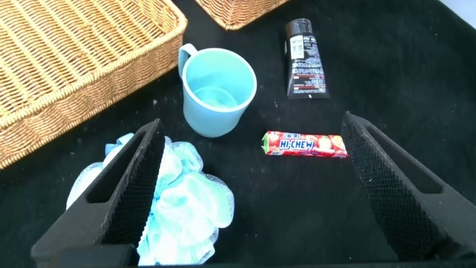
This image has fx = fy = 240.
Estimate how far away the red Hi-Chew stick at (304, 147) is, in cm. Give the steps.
Real size ≈ 3.0 cm
Edges: (304, 155), (305, 134)
Apparent size = √((305 − 304)² + (155 − 134)²) = 21 px
Distance = focal length × real size ÷ apparent size = 240 × 3.0 ÷ 21 = 34.3 cm
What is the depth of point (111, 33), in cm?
34.3
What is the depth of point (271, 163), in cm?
32.7
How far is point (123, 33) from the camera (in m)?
0.35
